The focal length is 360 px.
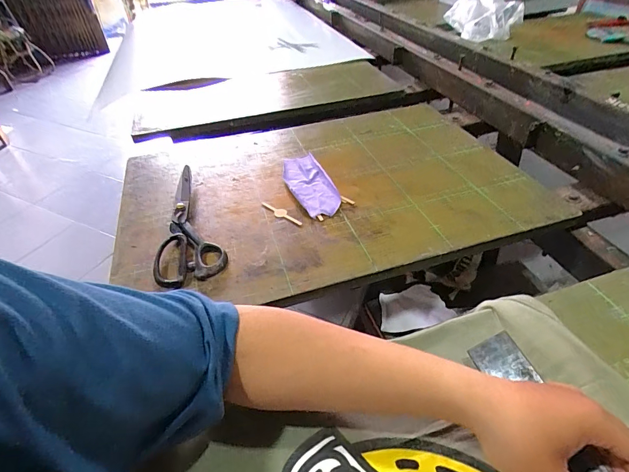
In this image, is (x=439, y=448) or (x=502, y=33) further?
(x=502, y=33)

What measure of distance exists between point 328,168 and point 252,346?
409 millimetres

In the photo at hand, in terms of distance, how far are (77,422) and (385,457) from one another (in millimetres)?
212

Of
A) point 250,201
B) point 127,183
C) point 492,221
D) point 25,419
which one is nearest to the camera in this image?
point 25,419

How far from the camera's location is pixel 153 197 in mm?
575

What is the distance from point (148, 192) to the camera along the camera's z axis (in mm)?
583

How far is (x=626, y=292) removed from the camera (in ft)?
1.265

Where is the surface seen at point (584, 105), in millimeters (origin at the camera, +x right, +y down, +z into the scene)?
(515, -249, 690)

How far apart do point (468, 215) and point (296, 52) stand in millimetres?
1030

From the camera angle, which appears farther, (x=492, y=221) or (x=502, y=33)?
(x=502, y=33)

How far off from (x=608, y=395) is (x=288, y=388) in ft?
0.838

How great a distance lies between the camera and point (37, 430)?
16.8 centimetres

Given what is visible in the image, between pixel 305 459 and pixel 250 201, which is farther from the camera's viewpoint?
pixel 250 201

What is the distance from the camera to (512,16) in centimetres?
114.5

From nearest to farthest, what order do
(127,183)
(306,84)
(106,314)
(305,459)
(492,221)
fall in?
1. (106,314)
2. (305,459)
3. (492,221)
4. (127,183)
5. (306,84)

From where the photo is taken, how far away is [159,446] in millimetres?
261

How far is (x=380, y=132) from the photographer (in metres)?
0.692

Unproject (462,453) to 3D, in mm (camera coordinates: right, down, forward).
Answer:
(114, 167, 279)

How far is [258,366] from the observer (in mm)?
262

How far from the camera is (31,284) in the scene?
0.186m

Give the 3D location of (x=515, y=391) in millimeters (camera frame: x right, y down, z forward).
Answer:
(133, 103, 239)

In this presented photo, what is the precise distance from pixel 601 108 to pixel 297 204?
60.0 centimetres

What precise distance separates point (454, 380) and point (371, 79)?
0.923m
